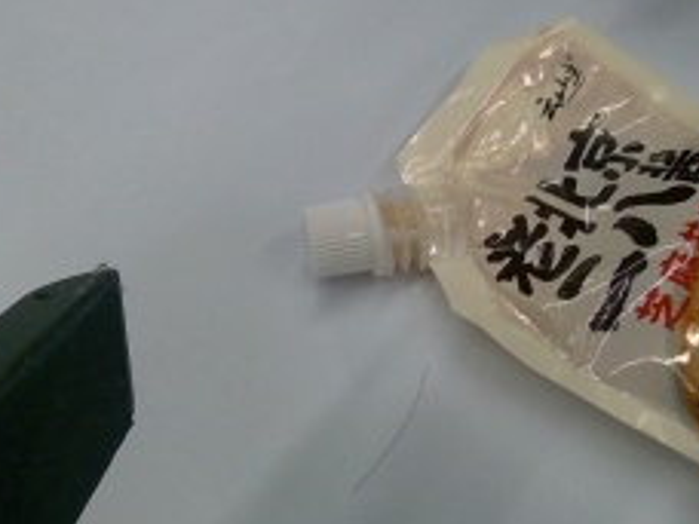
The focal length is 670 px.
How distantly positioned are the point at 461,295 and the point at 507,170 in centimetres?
3.9

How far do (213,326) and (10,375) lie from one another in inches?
3.55

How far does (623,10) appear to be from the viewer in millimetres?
203

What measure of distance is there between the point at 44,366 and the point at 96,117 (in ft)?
0.48

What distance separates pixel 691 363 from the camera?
12.9 cm

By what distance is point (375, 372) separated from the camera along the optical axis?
14.8 cm

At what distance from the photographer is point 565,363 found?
13.9 centimetres

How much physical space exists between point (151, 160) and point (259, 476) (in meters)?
0.10

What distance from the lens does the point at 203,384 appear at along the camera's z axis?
5.94 inches

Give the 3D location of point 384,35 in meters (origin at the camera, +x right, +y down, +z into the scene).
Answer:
(0.011, -0.071, 0.208)

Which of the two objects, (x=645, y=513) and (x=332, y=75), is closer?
(x=645, y=513)

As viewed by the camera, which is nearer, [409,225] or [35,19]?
[409,225]

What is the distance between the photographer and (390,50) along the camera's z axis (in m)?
0.20

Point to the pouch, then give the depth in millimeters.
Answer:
(626, 258), 143 millimeters

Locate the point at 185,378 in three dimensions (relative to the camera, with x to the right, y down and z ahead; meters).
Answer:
(-0.037, 0.027, 0.152)

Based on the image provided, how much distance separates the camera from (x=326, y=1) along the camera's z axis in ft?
0.72

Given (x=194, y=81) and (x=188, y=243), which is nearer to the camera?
(x=188, y=243)

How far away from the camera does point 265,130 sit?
0.19 metres
